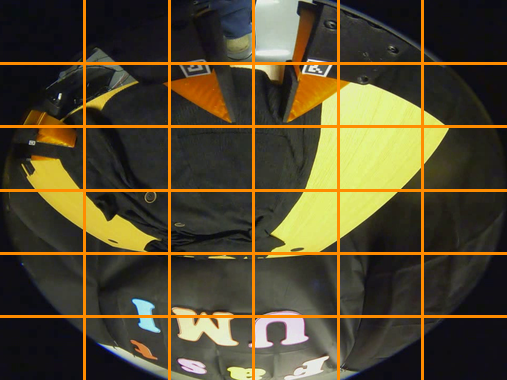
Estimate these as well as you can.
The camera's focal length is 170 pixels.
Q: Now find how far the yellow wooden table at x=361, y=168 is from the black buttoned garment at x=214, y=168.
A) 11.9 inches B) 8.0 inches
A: B)
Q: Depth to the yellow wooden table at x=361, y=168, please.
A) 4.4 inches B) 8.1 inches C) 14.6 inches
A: B)
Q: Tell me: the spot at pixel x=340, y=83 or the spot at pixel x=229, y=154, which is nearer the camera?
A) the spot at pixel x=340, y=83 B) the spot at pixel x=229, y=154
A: A)
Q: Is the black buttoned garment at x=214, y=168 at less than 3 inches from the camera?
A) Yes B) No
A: B)
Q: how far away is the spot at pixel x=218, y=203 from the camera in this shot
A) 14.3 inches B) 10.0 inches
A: B)
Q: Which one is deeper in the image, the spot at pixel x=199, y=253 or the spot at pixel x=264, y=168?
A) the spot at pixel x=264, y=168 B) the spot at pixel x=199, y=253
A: B)
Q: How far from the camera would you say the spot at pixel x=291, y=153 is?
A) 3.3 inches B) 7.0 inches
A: B)
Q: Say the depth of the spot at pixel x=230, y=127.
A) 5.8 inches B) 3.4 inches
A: A)
